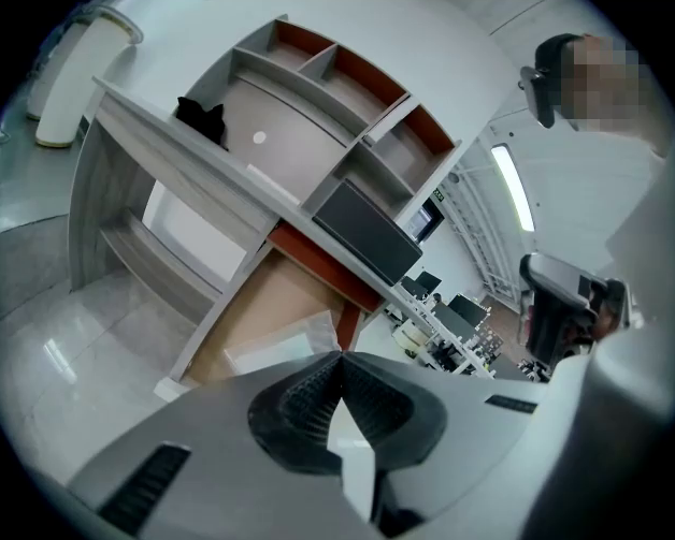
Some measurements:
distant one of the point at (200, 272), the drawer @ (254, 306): point at (200, 272)
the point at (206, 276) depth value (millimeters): 565
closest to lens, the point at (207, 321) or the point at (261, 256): point at (207, 321)
